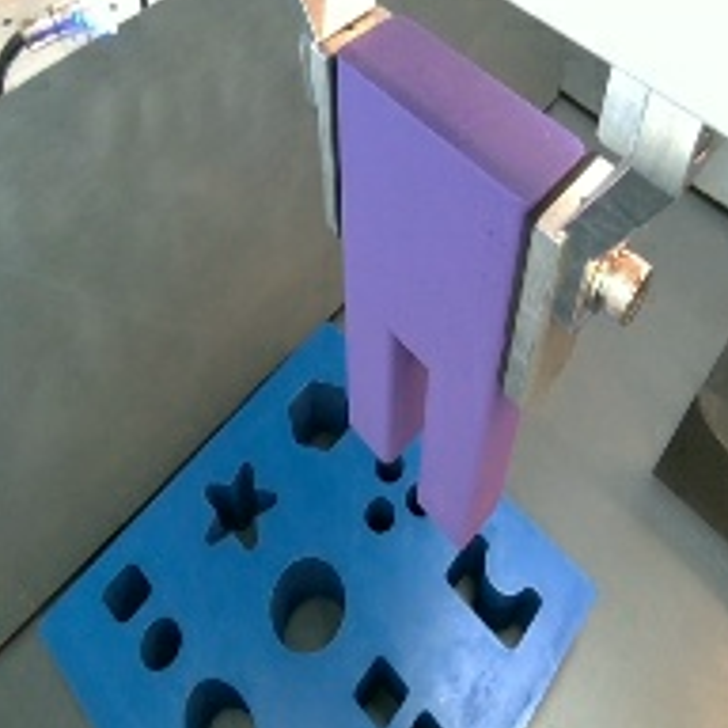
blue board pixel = (312, 688)
